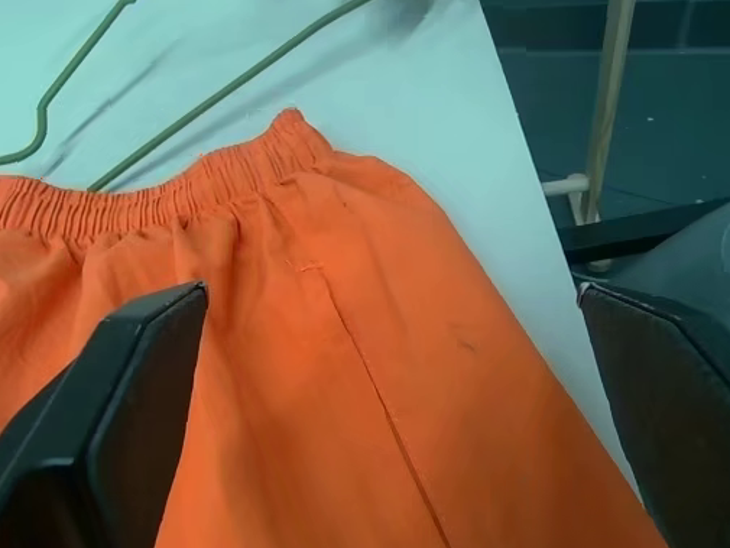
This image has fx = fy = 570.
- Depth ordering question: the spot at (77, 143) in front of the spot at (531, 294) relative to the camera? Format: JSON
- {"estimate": false}
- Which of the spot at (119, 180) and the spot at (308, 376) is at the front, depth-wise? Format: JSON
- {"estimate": "spot at (308, 376)"}
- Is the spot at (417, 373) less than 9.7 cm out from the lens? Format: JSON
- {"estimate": false}
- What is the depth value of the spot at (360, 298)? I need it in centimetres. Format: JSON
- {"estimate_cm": 16.7}
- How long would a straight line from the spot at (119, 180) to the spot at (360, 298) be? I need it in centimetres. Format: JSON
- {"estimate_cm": 14.5}
